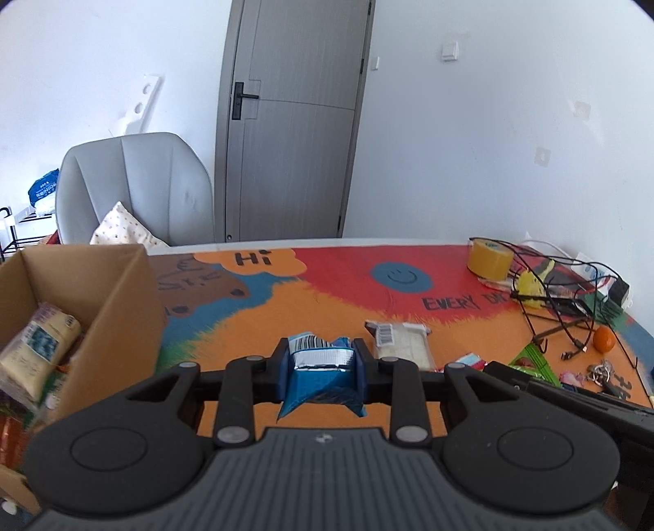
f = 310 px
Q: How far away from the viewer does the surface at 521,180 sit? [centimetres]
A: 74.8
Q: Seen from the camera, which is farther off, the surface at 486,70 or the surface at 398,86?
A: surface at 398,86
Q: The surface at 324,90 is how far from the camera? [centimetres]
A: 159.6
